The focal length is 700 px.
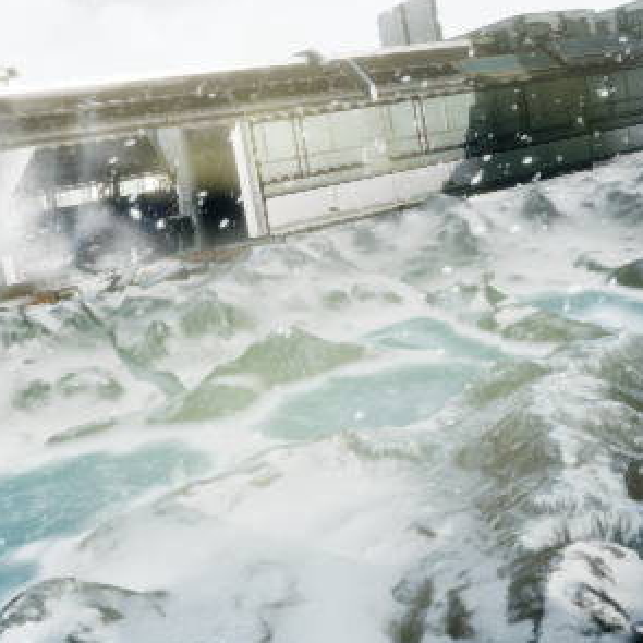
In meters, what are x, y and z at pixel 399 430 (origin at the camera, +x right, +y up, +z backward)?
(0.73, -0.99, -7.08)

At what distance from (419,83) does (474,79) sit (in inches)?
72.7

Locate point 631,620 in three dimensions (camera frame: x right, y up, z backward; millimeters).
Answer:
(1479, -1397, -3817)

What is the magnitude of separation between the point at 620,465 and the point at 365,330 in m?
5.96

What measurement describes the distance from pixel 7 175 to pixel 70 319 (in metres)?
4.18

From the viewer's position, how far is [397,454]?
6.43 metres

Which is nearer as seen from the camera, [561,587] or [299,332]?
[561,587]

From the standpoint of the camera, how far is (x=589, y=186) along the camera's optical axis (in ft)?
60.2

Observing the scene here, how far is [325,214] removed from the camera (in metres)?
16.6

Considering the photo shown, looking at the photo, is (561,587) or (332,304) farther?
(332,304)

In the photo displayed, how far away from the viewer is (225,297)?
11.3 metres

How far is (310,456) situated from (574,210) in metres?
10.3

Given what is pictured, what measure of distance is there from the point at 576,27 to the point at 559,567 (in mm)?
22912

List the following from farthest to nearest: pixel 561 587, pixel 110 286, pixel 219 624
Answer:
1. pixel 110 286
2. pixel 219 624
3. pixel 561 587

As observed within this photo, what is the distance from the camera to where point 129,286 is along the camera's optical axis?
44.5 ft

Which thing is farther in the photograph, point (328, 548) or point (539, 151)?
point (539, 151)

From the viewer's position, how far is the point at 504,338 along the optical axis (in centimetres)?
928

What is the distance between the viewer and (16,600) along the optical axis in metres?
4.56

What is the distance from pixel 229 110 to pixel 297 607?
512 inches

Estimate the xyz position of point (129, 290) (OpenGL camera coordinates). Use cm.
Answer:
(-371, 63, -1327)

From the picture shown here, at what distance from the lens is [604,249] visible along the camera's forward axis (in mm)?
13173

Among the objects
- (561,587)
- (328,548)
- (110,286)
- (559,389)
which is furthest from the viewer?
(110,286)

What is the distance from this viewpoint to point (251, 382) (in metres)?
8.88
